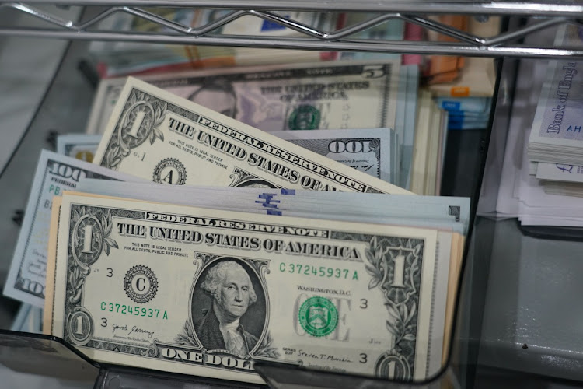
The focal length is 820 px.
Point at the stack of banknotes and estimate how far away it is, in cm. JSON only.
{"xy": [308, 106], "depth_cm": 39.1}
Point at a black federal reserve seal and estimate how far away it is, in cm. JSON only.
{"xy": [141, 284], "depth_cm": 32.9}
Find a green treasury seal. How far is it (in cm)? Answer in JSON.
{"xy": [318, 316], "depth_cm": 31.4}
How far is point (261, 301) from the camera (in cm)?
31.9
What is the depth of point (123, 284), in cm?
33.2
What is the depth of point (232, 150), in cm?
35.7
